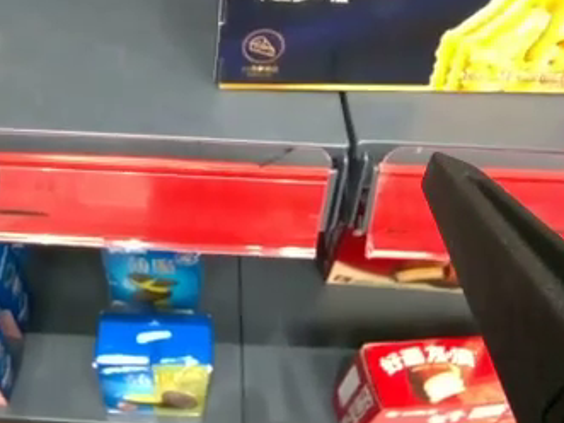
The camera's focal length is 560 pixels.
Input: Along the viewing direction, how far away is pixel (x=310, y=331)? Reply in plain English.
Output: The range from the camera to pixel (x=310, y=331) is 24 in.
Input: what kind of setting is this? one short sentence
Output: It looks like grey store-style shelving stocked with packaged snacks.
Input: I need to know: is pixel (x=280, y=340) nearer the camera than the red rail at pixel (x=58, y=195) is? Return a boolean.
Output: False
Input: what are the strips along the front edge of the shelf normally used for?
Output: They normally hold price tags or labels for the products on the shelf.
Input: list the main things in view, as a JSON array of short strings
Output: ["dark blue box with yellow food picture", "red shelf edge strips", "blue and yellow package", "light blue package", "red box with white Chinese text", "blue packages at left edge", "grey shelves", "black gripper part"]
